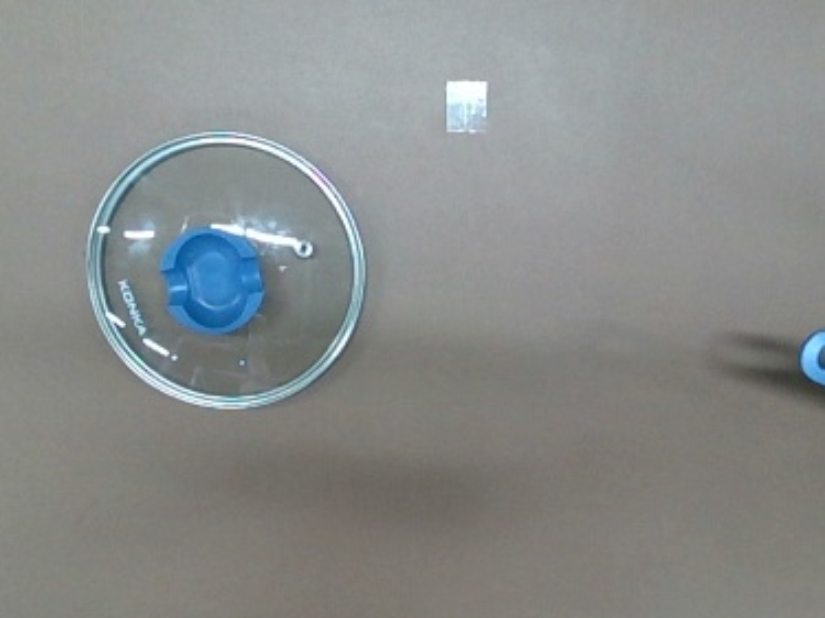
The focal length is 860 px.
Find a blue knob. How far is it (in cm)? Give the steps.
Location: (210, 269)
Opposite edges: (204, 229), (222, 333)
Size in the image = sqrt((222 - 204)^2 + (333 - 229)^2) = 106 px
Actual size: about 5.9 cm
Distance from the camera = focal length * actual size / size in the image = 860 * 5.9 / 106 = 47.9 cm
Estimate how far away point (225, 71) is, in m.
0.505
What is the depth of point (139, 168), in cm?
51.0
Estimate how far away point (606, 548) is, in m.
0.565
